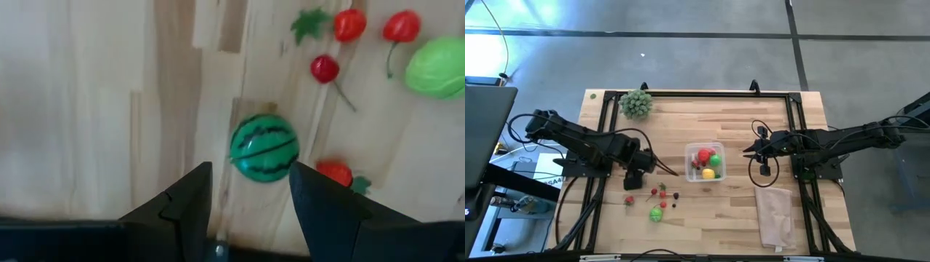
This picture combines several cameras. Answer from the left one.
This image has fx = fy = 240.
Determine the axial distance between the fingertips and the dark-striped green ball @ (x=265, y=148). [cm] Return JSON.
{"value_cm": 8.0}
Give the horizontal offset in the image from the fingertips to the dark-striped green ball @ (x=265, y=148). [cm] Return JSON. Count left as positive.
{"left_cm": -1.4}
